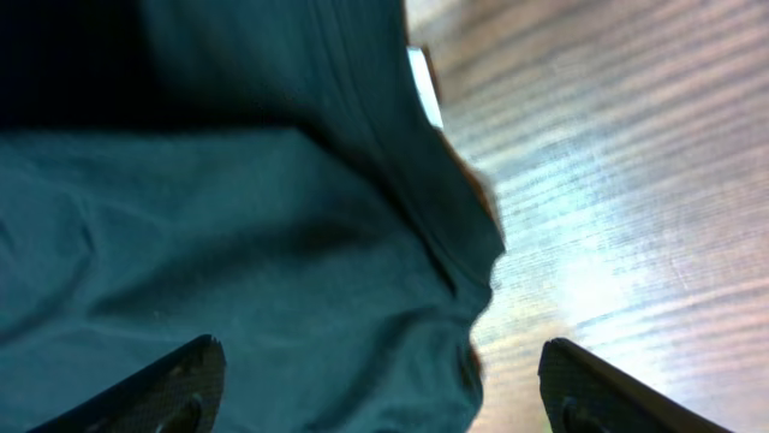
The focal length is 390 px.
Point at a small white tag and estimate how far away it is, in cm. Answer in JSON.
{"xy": [423, 83], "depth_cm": 12.8}
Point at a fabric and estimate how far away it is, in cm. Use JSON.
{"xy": [240, 241], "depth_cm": 17.7}
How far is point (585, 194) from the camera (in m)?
0.144
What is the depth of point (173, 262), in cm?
18.9
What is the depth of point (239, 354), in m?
0.217
